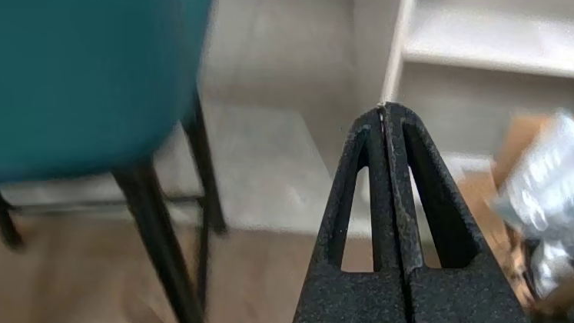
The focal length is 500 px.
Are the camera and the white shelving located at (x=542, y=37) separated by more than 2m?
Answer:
no
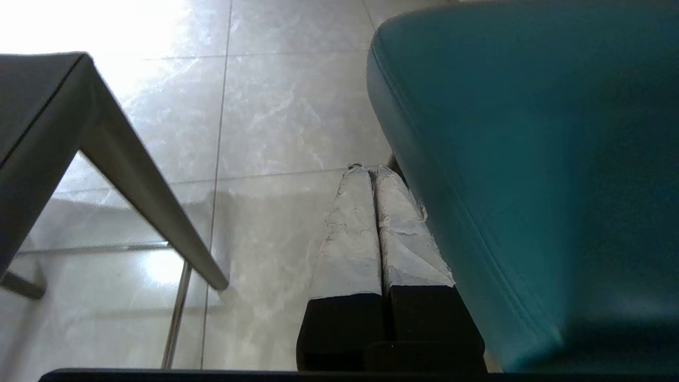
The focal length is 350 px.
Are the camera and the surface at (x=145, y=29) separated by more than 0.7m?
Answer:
yes
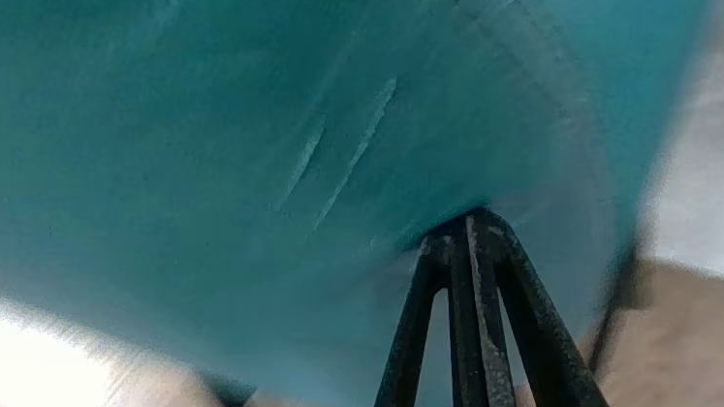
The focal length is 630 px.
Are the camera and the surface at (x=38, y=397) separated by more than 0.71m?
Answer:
yes
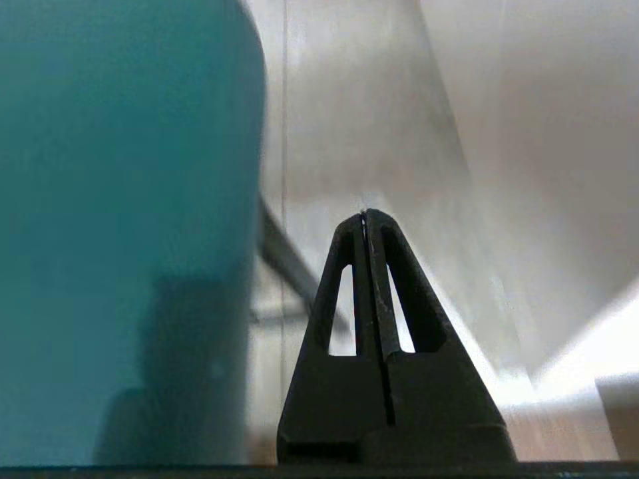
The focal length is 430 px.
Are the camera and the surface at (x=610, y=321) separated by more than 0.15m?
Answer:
yes
